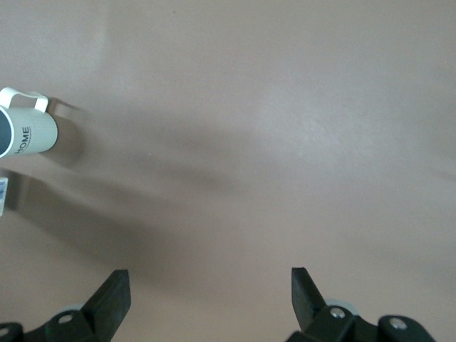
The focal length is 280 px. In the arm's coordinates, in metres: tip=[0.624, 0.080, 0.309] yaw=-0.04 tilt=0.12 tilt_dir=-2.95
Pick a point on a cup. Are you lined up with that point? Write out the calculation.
Cup: at (27, 128)
Going straight down, the gripper lands at: (242, 181)
Error right in the picture ≈ -0.327 m
Error up in the picture ≈ 0.092 m
Picture right, in the arm's axes = (cos(yaw), sin(yaw)) = (cos(-0.04), sin(-0.04)) = (0.999, -0.040)
Picture up, in the arm's axes = (-sin(yaw), cos(yaw)) = (0.040, 0.999)
Move = error right × picture right + error up × picture up = -0.327 × (0.999, -0.040) + 0.092 × (0.040, 0.999) = (-0.323, 0.105) m
Target = tip + move = (0.624, 0.080) + (-0.323, 0.105) = (0.301, 0.185) m
Length of the move = √((-0.323)² + 0.105²) = 0.340 m
Lined up (within 0.02 m)? 0.340 ≥ 0.02, so no
